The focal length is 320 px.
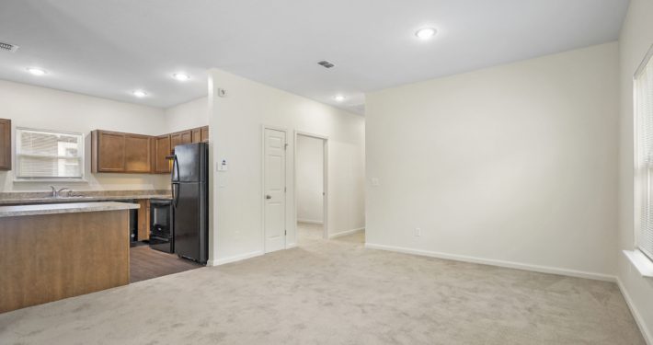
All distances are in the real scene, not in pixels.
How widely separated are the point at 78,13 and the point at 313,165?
21.3 feet

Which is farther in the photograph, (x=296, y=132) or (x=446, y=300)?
(x=296, y=132)

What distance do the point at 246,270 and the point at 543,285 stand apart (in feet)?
11.1

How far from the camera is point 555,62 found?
381 centimetres

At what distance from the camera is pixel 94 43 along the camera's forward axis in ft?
11.7

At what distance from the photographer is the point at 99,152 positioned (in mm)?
5629

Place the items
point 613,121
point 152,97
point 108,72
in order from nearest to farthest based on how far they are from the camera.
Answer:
point 613,121 < point 108,72 < point 152,97

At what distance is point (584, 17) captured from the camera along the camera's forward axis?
9.79ft

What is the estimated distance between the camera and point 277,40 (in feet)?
11.4

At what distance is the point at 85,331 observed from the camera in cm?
235

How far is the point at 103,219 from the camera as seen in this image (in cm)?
329

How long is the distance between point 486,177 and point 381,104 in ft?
6.66

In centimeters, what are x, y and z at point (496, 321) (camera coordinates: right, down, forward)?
(135, 118, 250)

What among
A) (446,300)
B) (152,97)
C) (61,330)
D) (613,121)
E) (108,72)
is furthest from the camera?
(152,97)

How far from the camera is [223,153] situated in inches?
172

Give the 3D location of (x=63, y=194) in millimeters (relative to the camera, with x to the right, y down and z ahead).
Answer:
(-4486, 376, 5371)

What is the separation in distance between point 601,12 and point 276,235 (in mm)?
4720

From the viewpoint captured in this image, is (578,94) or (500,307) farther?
(578,94)

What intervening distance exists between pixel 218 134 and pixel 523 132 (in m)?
3.99

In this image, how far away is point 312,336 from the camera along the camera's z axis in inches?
89.7

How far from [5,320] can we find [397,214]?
4530 mm

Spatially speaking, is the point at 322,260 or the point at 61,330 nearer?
the point at 61,330

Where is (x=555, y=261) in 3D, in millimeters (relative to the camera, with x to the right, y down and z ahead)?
(2749, 1069, 3779)
